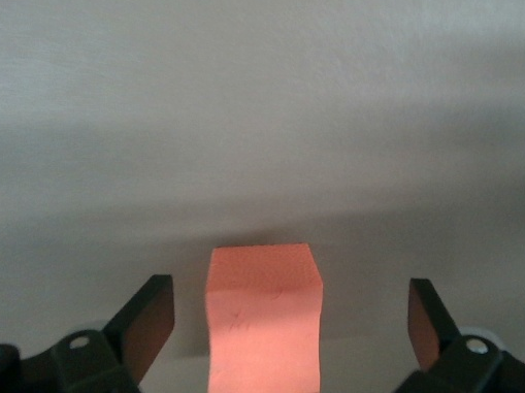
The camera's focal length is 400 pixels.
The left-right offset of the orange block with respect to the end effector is 1.5 centimeters to the left.
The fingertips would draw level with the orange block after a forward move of 2.9 centimeters.
